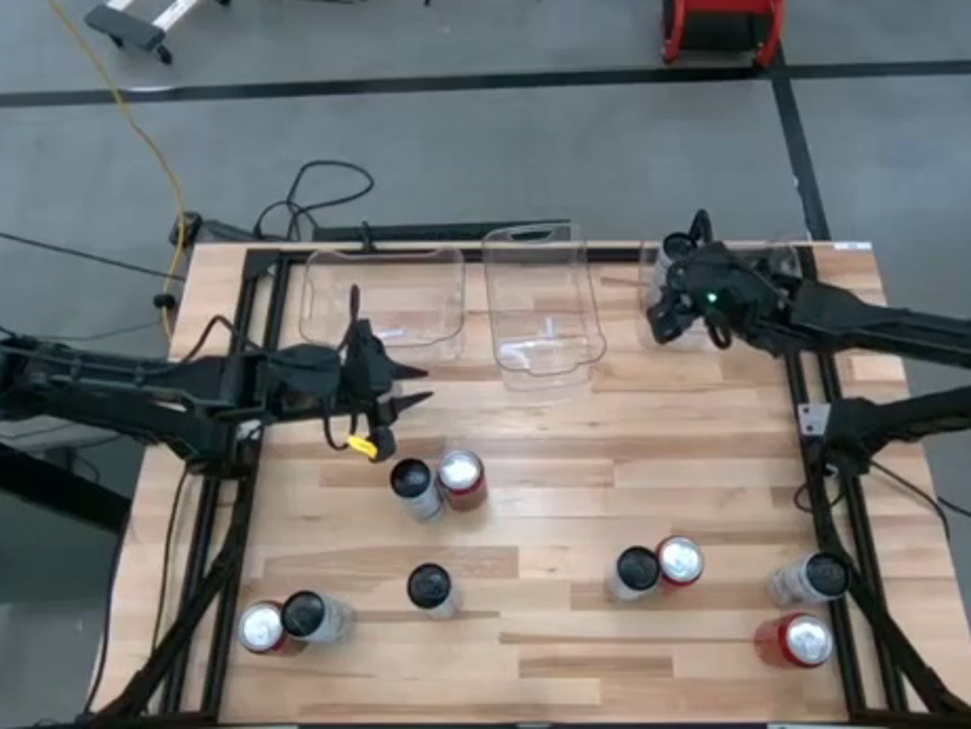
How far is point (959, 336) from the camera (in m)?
0.682
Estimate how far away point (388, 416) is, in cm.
84.4
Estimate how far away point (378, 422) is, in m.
0.851
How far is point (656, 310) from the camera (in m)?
0.874
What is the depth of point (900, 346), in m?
0.707
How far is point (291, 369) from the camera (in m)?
0.726
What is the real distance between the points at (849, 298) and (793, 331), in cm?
7.2
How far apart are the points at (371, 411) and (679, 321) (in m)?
0.416
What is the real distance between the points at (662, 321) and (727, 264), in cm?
14.3
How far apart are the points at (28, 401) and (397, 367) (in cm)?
40.3
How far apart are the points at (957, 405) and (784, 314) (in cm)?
23.4
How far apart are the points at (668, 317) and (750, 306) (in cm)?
12.9
